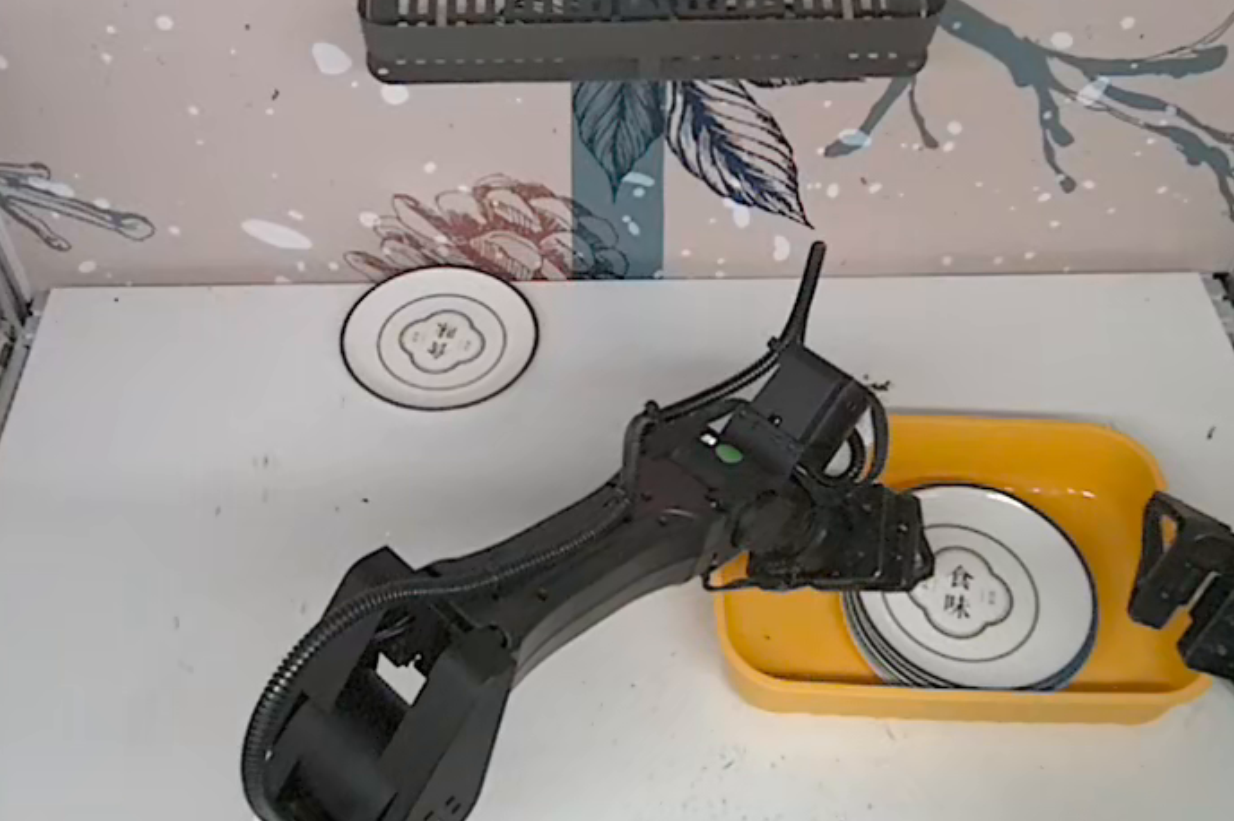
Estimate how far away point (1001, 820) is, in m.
0.906
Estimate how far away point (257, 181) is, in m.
1.171
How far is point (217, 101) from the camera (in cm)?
112.0
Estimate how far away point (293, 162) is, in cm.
116.4
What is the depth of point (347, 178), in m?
1.180
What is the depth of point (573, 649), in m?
0.658
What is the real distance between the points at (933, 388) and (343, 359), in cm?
52.6
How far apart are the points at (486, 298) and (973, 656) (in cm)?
54.0
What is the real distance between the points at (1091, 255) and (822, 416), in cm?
59.4
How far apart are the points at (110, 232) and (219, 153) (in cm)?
14.5
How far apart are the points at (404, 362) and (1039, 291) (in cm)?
60.1
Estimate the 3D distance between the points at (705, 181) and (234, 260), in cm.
45.1
